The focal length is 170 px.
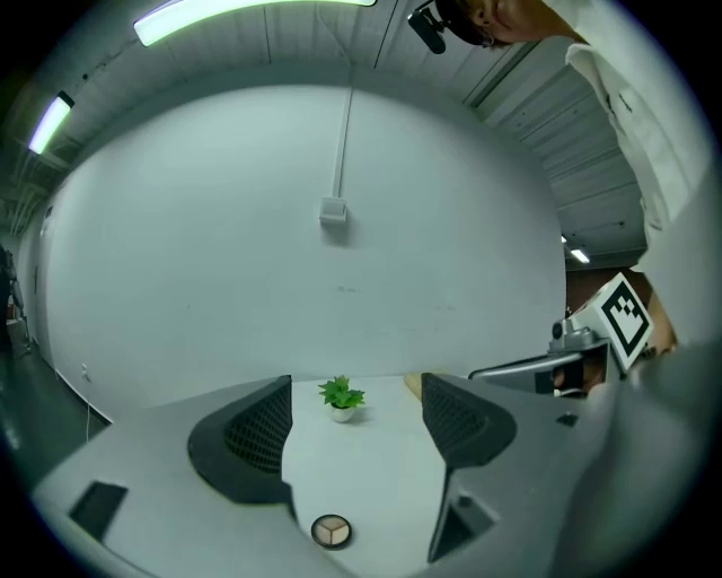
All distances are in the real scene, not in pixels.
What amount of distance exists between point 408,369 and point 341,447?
1.384 feet

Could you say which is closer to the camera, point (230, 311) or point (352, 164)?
point (230, 311)

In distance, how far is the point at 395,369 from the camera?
2.003ft

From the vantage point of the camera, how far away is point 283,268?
1.779ft

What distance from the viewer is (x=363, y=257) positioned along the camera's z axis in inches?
23.46

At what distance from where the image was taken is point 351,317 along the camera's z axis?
583mm

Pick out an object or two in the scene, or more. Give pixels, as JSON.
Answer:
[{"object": "compact", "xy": [331, 531]}]

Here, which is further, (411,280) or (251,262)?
(411,280)

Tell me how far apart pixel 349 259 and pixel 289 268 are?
20.7cm

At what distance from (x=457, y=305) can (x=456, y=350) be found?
0.657 feet

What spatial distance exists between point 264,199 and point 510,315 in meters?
1.281

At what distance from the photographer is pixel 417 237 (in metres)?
0.640

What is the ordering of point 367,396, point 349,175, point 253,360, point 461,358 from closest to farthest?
point 367,396 < point 253,360 < point 349,175 < point 461,358

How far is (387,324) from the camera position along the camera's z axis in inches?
23.95

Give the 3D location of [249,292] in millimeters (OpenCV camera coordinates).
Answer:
(-377, 8, 518)

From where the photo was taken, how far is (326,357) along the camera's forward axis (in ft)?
1.843

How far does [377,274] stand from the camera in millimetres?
604

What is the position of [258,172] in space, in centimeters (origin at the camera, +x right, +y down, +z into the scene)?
(-39.7, -46.2, 52.4)
